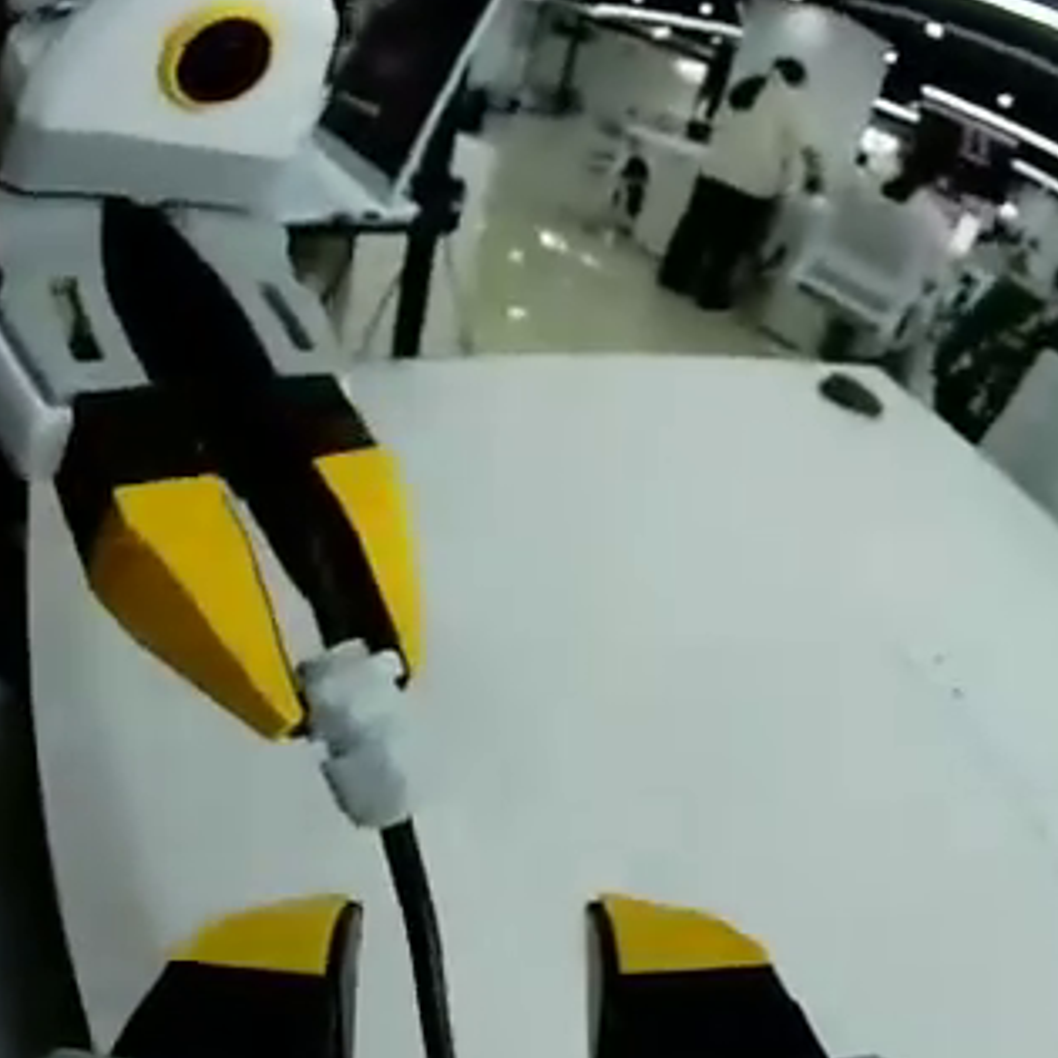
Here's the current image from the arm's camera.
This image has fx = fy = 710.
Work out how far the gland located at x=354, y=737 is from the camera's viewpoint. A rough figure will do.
Around 5 inches.
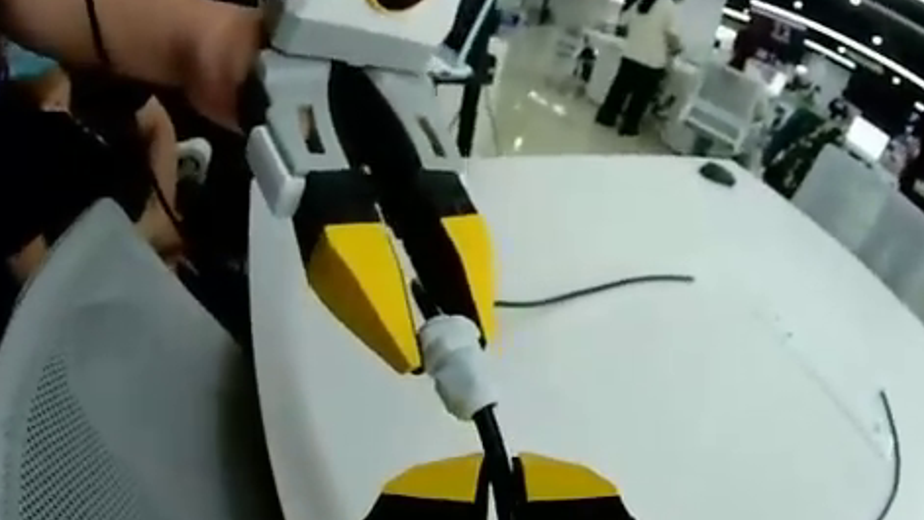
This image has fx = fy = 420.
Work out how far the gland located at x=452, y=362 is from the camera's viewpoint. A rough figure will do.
Around 5 inches.
